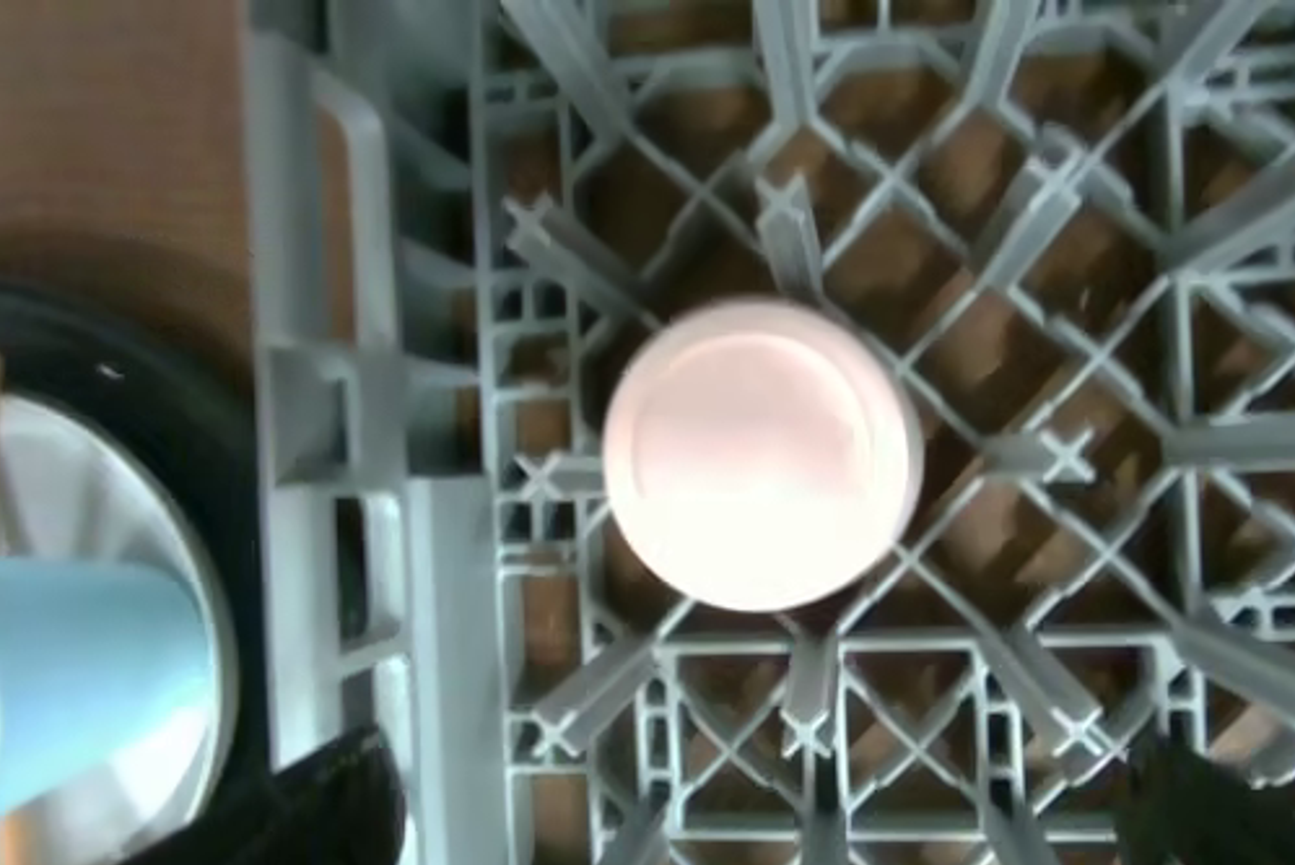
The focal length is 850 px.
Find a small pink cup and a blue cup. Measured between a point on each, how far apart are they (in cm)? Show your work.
Small pink cup: at (761, 432), depth ≈ 15.3 cm
Blue cup: at (63, 640), depth ≈ 22.0 cm
Gap in the image plane ≈ 19.0 cm
Depth gap = 22.0 − 15.3 = 6.7 cm
Distance = √(gap in the image plane² + depth gap²) = √(19.0² + 6.7²) = 20.1 cm
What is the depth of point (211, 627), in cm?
27.1
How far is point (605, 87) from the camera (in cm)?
22.7
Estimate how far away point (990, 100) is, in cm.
23.8
